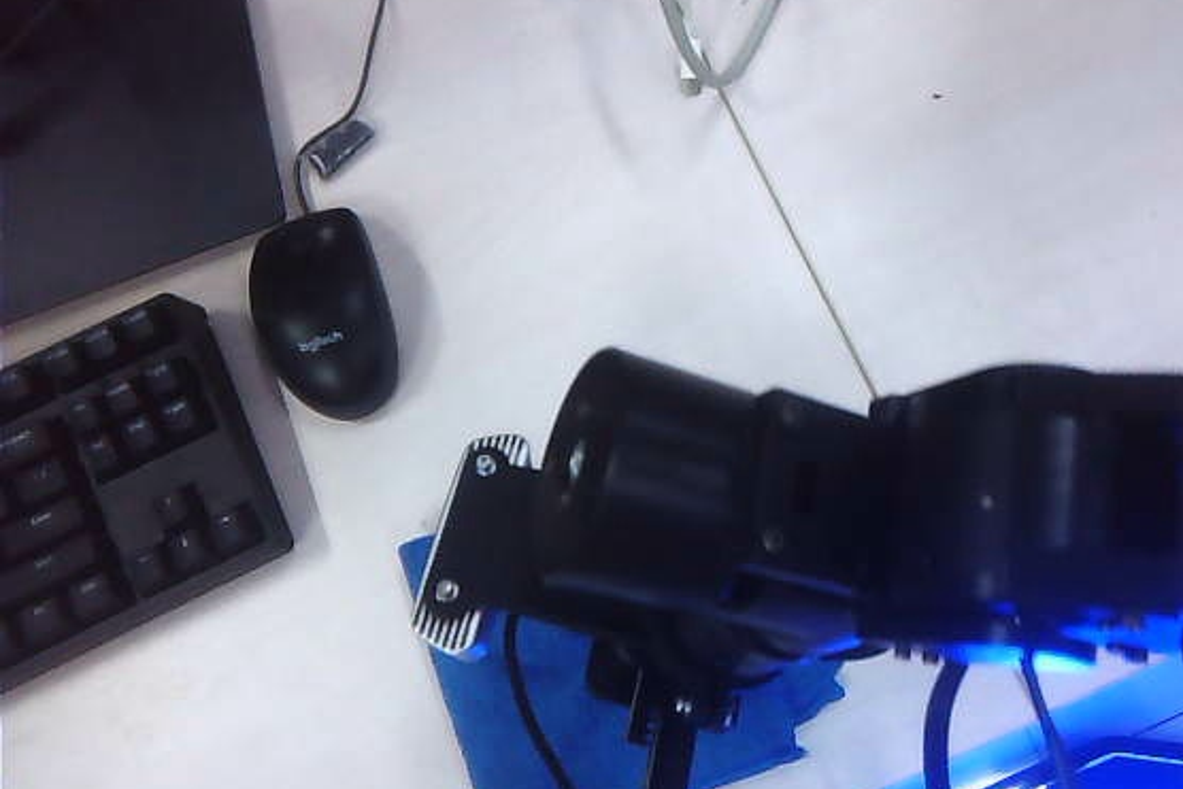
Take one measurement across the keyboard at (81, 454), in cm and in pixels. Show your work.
True size ≈ 13.7 cm
Edges: (34, 353), (156, 615)
Apparent size = √((156 - 34)² + (615 - 353)²) = 289 px
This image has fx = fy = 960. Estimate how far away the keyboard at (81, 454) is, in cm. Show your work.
Distance = focal length · true size / apparent size = 960 · 13.7 / 289 = 45.5 cm
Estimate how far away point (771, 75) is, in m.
0.52
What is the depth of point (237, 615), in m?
0.46
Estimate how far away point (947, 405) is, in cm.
21.7
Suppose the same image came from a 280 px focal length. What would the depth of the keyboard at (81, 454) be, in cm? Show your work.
Distance = focal length · true size / apparent size = 280 · 13.7 / 289 = 13.3 cm
